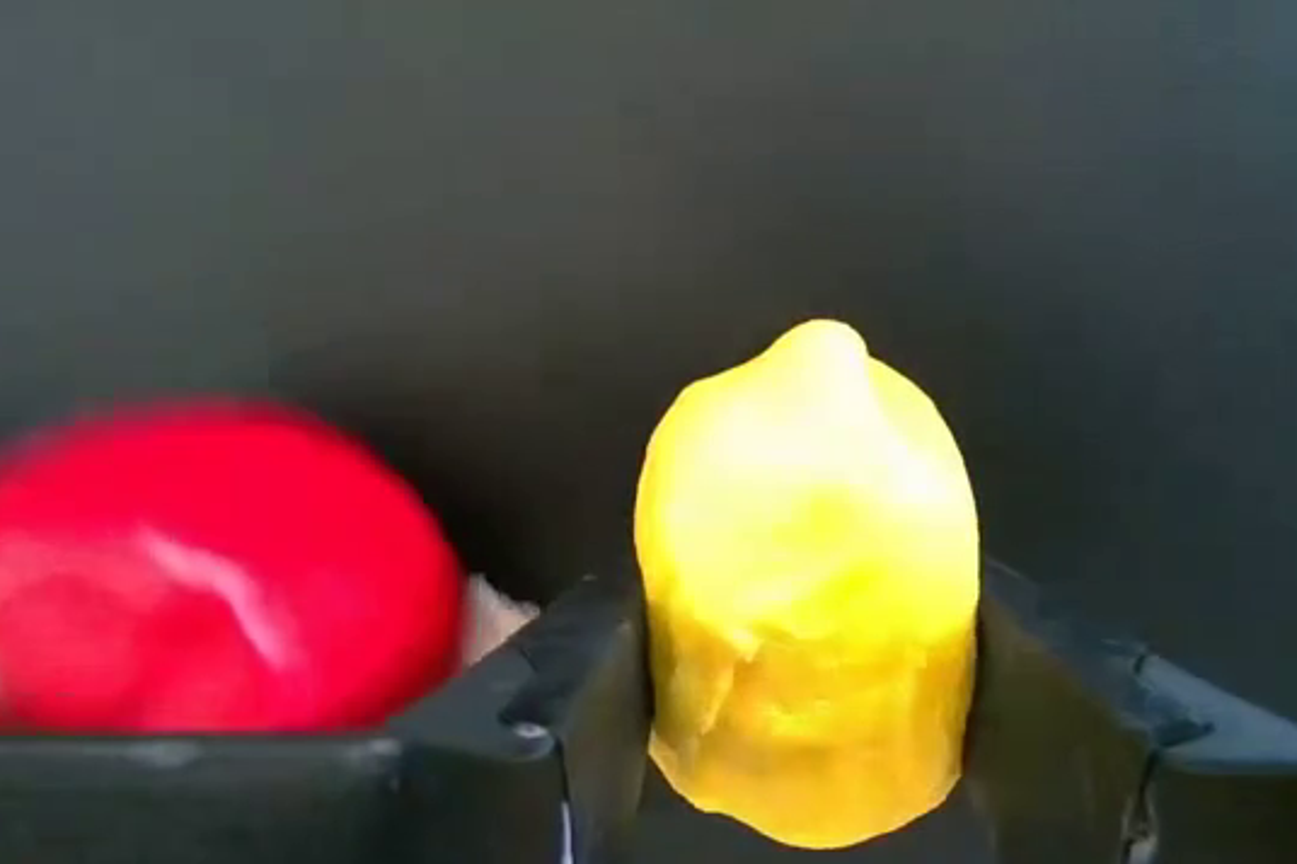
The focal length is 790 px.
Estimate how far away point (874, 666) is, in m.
0.082
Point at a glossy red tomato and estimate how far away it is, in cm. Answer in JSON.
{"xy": [192, 577], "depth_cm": 8.2}
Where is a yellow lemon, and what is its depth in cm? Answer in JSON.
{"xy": [804, 499], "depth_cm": 8.1}
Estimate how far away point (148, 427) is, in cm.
9.7
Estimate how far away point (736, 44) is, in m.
0.113
